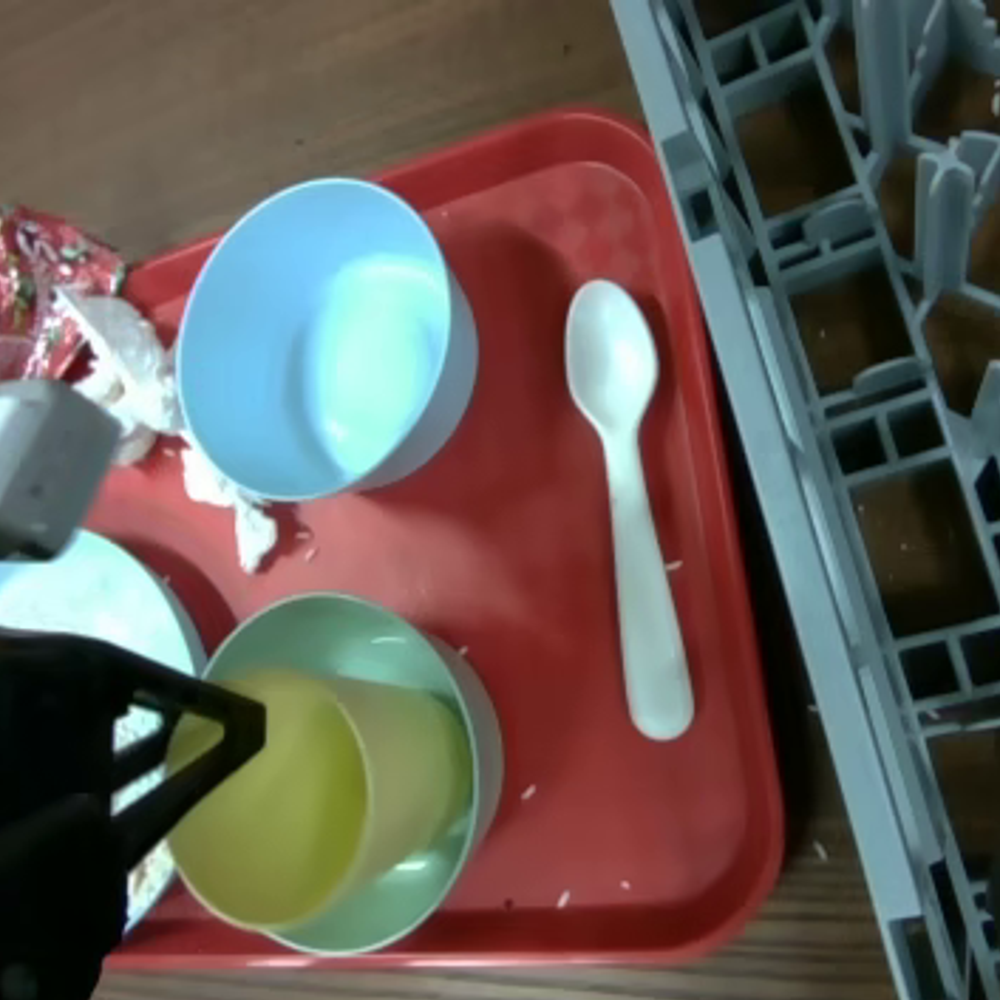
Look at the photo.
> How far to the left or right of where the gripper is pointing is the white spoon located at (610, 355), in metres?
0.018 m to the right
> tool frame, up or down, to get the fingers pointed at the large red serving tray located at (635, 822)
down
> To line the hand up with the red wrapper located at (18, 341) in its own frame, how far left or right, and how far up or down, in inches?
9.9 in to the left, 1.4 in down
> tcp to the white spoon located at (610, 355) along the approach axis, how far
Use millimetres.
around 248 mm
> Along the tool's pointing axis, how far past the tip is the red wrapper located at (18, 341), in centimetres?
around 34.5 cm
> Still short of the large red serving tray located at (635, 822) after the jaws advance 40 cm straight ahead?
no
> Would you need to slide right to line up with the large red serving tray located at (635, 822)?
yes
